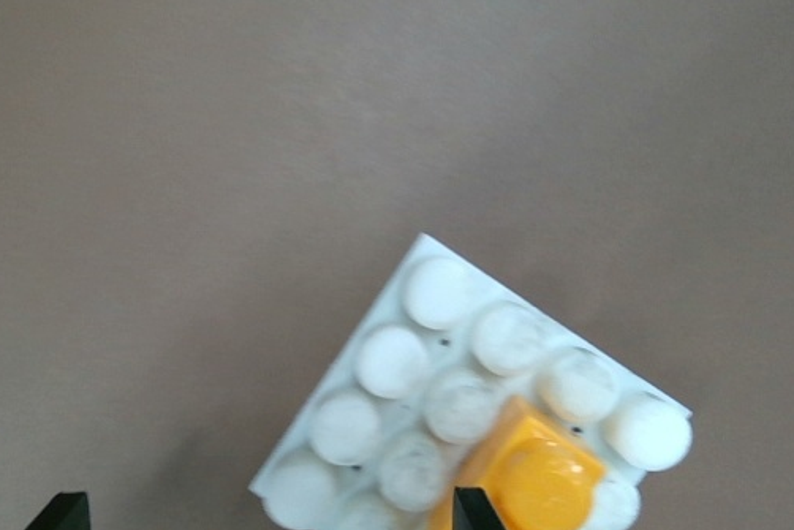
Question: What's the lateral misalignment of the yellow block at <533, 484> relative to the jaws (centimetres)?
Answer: 8 to the right

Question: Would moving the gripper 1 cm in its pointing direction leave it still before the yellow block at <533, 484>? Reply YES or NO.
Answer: YES.

